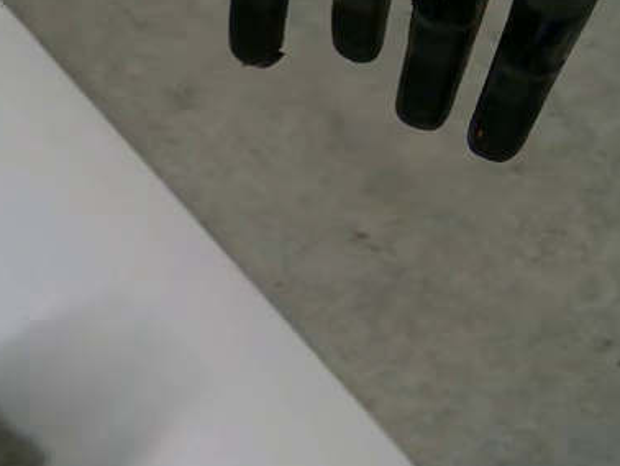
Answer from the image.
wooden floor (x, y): Can't see any wooden floor
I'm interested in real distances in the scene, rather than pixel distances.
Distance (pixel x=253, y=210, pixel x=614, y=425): 378 mm
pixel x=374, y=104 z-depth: 570 mm
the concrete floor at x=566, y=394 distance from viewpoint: 597 mm
